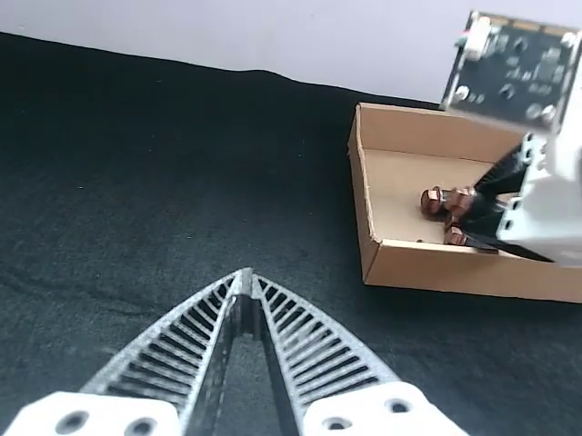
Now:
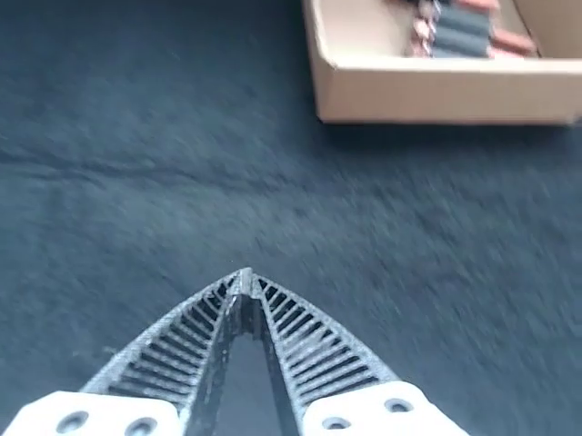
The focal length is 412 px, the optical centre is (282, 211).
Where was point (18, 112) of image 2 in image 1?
[116, 257]
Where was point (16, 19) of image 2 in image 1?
[124, 183]
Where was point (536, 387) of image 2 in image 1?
out of view
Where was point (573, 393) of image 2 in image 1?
out of view
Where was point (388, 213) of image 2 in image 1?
[427, 375]
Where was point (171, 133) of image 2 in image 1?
hidden
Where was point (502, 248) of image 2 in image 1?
[536, 421]
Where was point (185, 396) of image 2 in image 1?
on the gripper
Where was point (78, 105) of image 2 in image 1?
[164, 255]
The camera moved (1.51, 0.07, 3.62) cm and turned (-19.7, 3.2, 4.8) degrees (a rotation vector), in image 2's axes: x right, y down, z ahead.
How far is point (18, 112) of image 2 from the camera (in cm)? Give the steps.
In image 1: (116, 257)
Lens distortion: small
With the camera's turn undone = (116, 257) rotated by (19.7, -3.2, -4.8) degrees = (84, 128)
Disparity in x = 84 - 18 = 66 px
Pixels from centre = 84 - 282 = -198 px
Depth = (focal length × move right - pixels from centre × move ahead) / disparity = (412 × 1.51 - (-198) × 3.62) / 66 = (622.12 - (-716.76)) / 66 = 1338.88 / 66 = 20.3 cm
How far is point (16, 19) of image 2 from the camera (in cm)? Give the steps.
In image 1: (124, 183)
Lens distortion: small
With the camera's turn undone = (124, 183) rotated by (19.7, -3.2, -4.8) degrees = (74, 45)
Disparity in x = 74 - 16 = 58 px
Pixels from centre = 74 - 282 = -208 px
Depth = (focal length × move right - pixels from centre × move ahead) / disparity = (412 × 1.51 - (-208) × 3.62) / 58 = (622.12 - (-752.96)) / 58 = 1375.08 / 58 = 23.7 cm
